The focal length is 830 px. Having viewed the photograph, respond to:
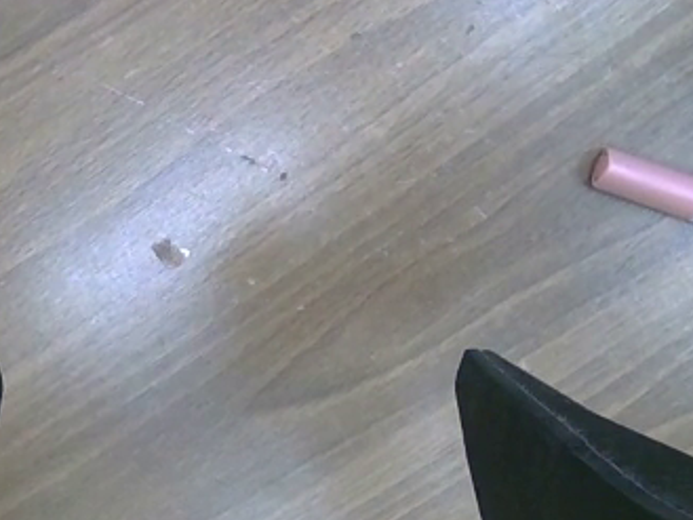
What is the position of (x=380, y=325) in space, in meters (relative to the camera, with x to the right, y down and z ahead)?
(0.010, 0.020, 0.261)

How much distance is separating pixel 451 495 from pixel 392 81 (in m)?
0.131

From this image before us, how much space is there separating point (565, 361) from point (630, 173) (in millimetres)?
60

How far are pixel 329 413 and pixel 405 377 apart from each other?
0.027m

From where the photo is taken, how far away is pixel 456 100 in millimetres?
254

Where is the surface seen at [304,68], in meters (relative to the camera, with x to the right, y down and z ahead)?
(-0.013, -0.059, 0.253)

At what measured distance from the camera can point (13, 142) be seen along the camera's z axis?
0.838ft

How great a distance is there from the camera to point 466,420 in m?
0.149

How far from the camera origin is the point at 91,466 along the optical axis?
266 millimetres

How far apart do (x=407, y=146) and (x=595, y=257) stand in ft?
0.217

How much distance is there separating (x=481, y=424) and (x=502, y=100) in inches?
5.50

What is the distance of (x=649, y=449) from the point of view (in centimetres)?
10.1

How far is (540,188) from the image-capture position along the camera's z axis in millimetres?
256

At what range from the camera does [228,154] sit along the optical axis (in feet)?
0.839

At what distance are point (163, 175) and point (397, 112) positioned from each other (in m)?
0.075

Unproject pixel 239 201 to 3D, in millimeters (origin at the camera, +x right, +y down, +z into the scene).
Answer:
(-34, -18, 257)

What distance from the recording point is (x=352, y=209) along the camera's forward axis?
25.7 cm

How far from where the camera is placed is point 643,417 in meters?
0.263
